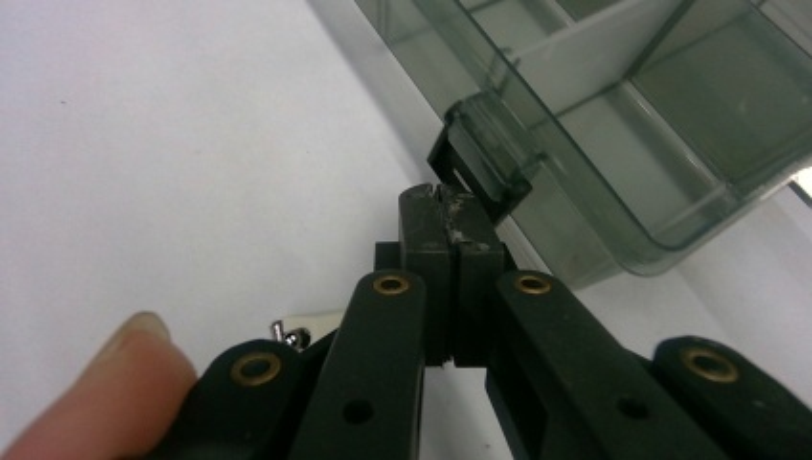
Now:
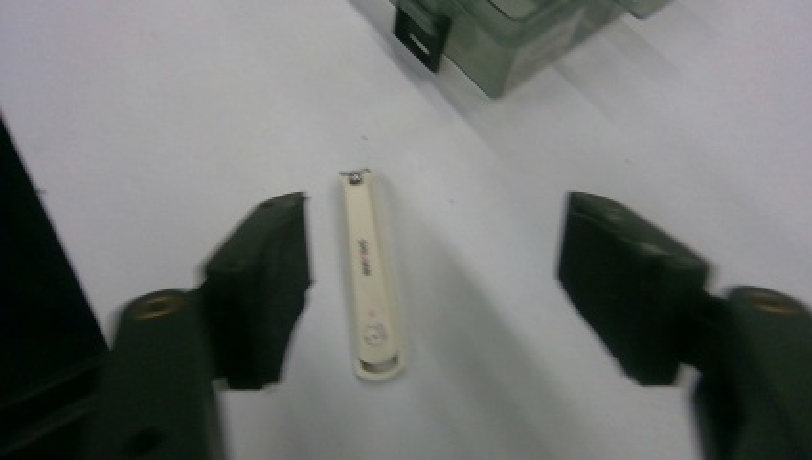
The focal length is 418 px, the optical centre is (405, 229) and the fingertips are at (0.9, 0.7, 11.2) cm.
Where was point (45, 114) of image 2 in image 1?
out of view
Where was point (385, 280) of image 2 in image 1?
out of view
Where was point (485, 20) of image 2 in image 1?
[609, 227]
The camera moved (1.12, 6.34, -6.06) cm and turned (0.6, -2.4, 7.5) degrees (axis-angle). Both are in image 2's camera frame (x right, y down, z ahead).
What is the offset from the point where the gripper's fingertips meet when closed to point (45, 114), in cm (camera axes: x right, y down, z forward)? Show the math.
In image 1: out of view, so can't triangulate
Estimated depth ≈ 17.2 cm
Right of the camera ≈ -15.0 cm
Down from the camera ≈ -4.8 cm
Offset = (right, down, depth) − fingertips = (-15.0, -4.8, 17.2) − (0.9, 0.7, 11.2) = (-15.9, -5.5, 6.0) cm
Is that point where the fingertips would close? no
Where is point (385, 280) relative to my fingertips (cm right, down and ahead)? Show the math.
In image 1: out of view, so can't triangulate
Estimated depth ≈ 13.7 cm
Right of the camera = (x − centre x) × depth / focal length = (385 − 405) × 13.7 / 418 = -0.7 cm
Down from the camera = (y − centre y) × depth / focal length = (280 − 229) × 13.7 / 418 = 1.7 cm
Offset = (right, down, depth) − fingertips = (-0.7, 1.7, 13.7) − (0.9, 0.7, 11.2) = (-1.6, 1.0, 2.5) cm
Is that point where the fingertips would close? no
